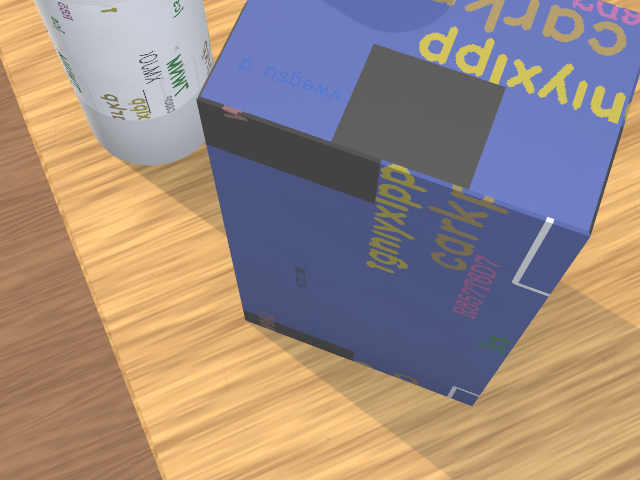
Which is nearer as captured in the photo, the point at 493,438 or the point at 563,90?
the point at 563,90

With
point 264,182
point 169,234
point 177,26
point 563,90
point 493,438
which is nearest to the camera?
point 563,90

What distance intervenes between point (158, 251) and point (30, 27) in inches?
5.20

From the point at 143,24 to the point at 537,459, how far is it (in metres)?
0.221

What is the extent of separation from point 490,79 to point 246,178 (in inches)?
2.83

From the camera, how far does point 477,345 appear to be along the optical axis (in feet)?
1.020

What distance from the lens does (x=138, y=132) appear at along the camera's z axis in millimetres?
392

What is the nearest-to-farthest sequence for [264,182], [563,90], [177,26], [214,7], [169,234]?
[563,90]
[264,182]
[177,26]
[169,234]
[214,7]

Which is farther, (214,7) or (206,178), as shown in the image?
(214,7)

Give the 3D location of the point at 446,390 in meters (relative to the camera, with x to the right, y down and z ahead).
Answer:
(0.050, 0.059, 0.372)

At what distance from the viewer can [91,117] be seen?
39.6 centimetres

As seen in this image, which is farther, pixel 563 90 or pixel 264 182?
pixel 264 182

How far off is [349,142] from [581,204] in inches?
2.19

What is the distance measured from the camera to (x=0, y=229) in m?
1.432

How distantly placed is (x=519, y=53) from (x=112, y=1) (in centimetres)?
14.4

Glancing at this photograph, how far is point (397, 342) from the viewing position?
340mm

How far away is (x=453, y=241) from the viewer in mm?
246

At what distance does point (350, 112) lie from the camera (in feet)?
0.745

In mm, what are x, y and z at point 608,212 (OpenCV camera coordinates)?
(125, -12, 412)

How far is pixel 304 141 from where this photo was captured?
0.227 metres

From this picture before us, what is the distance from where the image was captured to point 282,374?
38.3 centimetres

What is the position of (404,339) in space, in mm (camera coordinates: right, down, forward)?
(30, 35, 334)

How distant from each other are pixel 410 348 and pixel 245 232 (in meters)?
0.082
